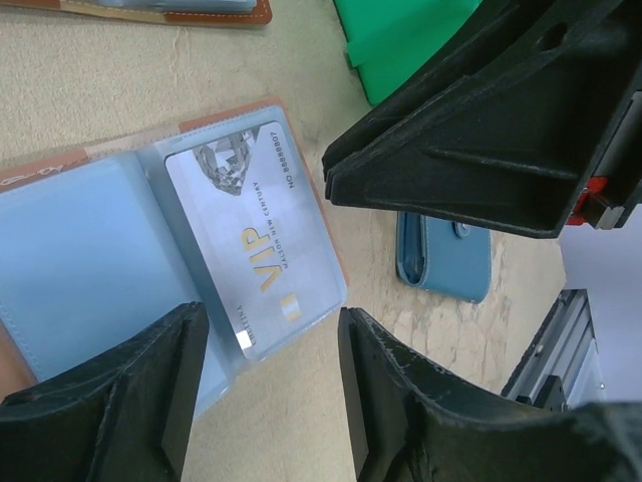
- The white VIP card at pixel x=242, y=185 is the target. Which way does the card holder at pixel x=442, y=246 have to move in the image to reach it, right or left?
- left
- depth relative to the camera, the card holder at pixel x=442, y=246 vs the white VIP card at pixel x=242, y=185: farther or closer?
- farther
